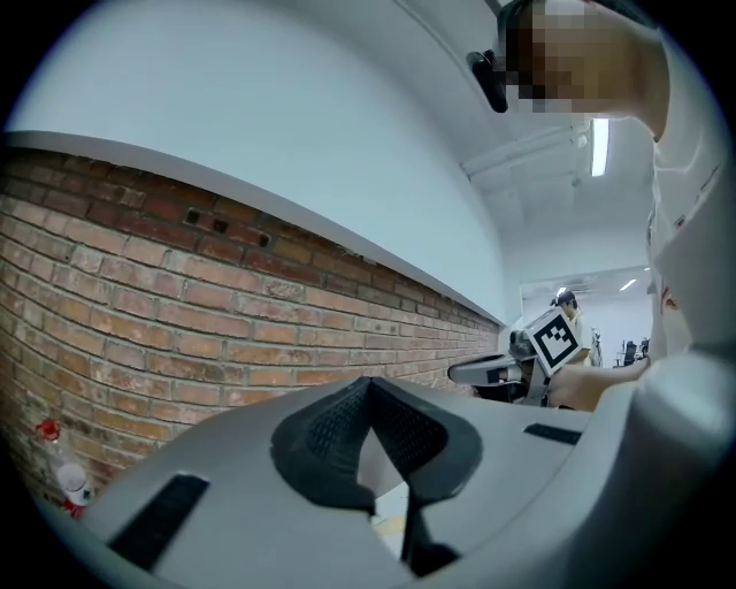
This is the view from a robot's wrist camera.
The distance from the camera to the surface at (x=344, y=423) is 3.1 inches.
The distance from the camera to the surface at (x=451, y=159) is 47.1 inches.
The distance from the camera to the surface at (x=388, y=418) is 3.4 inches.
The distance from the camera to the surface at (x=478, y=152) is 46.5 inches.
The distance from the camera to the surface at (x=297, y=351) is 17.8 inches.
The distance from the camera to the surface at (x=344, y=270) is 22.9 inches.
